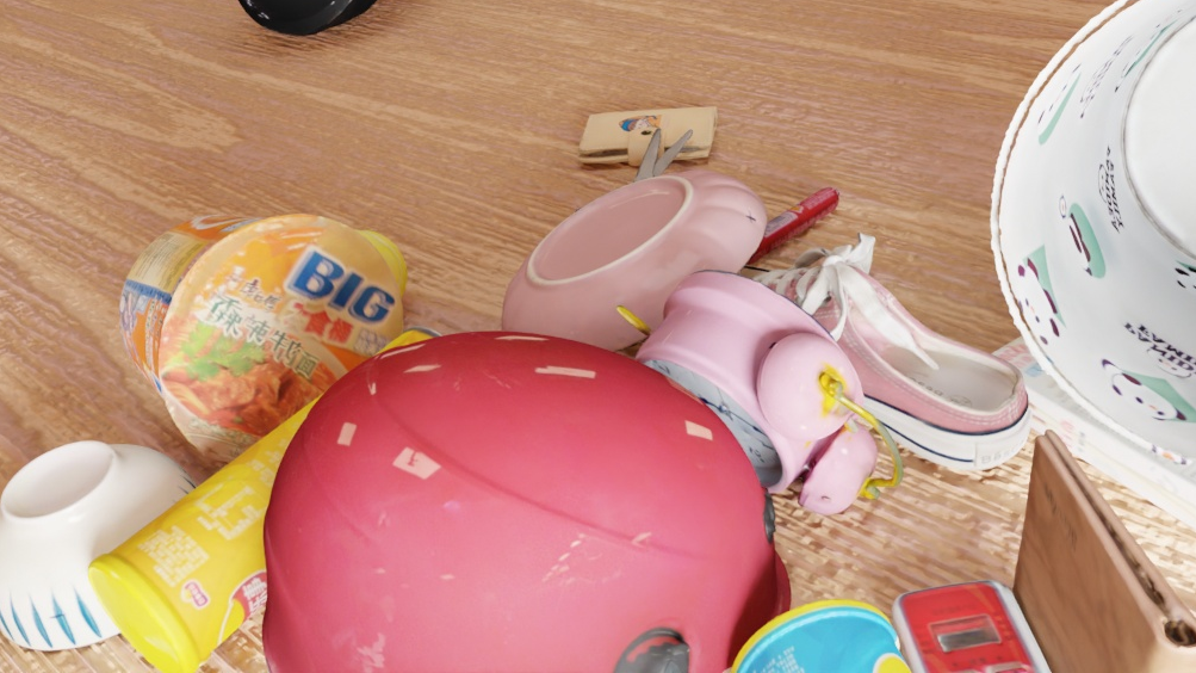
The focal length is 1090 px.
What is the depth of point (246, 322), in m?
0.611
